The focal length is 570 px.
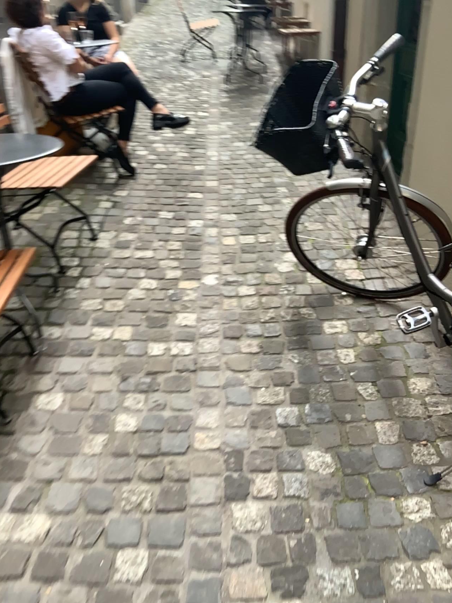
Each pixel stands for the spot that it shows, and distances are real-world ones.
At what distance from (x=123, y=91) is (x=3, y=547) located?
10.0 feet

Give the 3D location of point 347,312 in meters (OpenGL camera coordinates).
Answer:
(0.54, -0.05, -2.55)

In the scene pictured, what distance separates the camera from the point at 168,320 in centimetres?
255

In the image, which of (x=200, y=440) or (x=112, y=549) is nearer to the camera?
(x=112, y=549)

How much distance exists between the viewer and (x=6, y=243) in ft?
7.08

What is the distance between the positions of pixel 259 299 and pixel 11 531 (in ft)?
4.79

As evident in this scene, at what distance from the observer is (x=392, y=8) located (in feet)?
11.8

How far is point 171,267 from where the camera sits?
9.69ft

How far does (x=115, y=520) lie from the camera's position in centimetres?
168

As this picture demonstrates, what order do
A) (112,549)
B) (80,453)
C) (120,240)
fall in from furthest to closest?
(120,240) → (80,453) → (112,549)

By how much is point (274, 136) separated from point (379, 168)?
0.38 metres

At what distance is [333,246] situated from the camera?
9.53 ft

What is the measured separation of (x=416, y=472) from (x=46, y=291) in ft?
5.98

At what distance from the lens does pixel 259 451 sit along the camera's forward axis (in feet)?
6.25

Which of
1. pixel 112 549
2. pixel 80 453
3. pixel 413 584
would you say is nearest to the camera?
pixel 413 584

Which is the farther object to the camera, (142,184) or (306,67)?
(142,184)

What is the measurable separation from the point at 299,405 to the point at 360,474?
0.36 metres

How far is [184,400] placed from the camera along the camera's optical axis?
6.96 feet

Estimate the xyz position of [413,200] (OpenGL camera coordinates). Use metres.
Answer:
(0.71, 0.38, -2.15)

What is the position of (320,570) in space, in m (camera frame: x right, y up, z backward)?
(0.25, -0.73, -1.54)

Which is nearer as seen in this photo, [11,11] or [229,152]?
[11,11]

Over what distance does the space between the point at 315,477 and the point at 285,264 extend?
4.49 ft

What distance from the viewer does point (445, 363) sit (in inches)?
87.4
